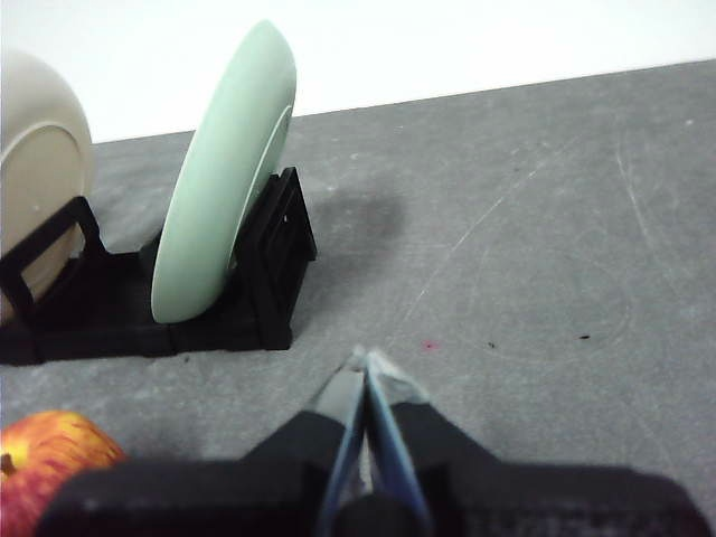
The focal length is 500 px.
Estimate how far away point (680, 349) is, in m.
0.273
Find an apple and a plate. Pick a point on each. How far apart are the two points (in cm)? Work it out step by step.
Apple: pixel (50, 444), depth ≈ 20.1 cm
Plate: pixel (239, 137), depth ≈ 24.2 cm
Difference across the image ≈ 14.8 cm
Depth difference = 24.2 − 20.1 = 4.1 cm
Distance = √(difference across the image² + depth difference²) = √(14.8² + 4.1²) = 15.4 cm
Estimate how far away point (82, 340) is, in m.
0.340
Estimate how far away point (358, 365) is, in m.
0.121
